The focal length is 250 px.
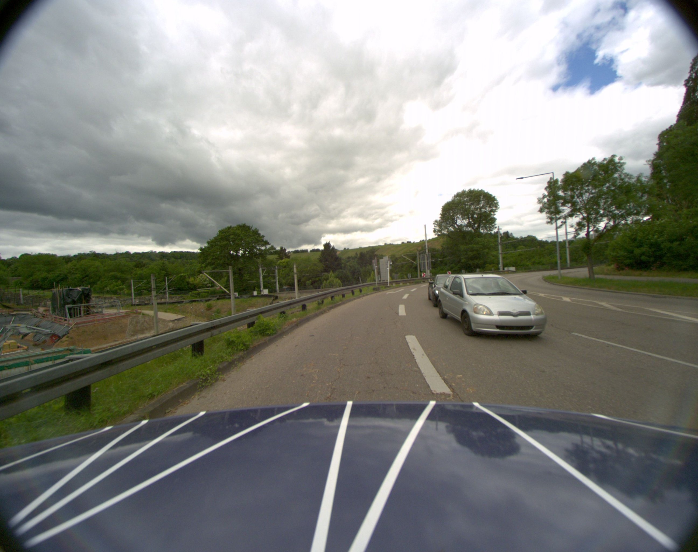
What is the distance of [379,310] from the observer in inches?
459

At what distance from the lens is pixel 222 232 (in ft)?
217

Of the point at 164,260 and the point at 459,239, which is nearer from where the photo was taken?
the point at 459,239

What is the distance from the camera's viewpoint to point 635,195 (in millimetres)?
16864

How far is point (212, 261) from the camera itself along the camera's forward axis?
60.9 m

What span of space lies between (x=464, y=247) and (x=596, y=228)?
50.9 m

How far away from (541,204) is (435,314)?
727 inches

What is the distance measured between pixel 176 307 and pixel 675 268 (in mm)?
70465

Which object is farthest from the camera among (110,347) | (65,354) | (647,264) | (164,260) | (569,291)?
(164,260)

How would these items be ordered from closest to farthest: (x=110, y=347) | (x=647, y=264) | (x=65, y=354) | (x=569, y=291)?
(x=569, y=291) < (x=65, y=354) < (x=647, y=264) < (x=110, y=347)

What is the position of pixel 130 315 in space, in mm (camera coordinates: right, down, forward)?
(-36054, 5973, 40241)

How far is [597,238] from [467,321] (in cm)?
2383

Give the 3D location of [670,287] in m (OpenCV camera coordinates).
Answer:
(18.26, 0.48, 13.97)

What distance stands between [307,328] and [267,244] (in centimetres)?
6780

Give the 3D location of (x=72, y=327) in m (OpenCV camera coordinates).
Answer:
(-37.44, 6.57, 32.99)

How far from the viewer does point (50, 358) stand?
17.4 metres

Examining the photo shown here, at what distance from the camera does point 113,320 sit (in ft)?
122

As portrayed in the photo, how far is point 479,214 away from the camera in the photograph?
225ft

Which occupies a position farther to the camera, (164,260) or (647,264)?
(164,260)

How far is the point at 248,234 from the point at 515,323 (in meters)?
68.5

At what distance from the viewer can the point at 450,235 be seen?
76.3 meters

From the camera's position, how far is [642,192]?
17.1 m

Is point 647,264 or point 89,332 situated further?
point 89,332
